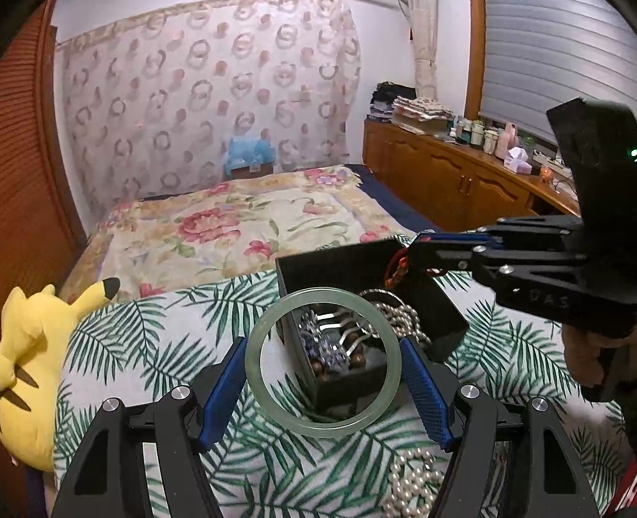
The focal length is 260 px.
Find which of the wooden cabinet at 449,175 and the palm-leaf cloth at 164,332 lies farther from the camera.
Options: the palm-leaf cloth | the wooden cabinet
the wooden cabinet
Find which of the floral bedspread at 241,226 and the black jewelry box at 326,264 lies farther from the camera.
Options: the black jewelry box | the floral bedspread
the floral bedspread
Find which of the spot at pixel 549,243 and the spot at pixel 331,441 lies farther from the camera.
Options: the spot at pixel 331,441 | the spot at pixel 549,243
the spot at pixel 331,441
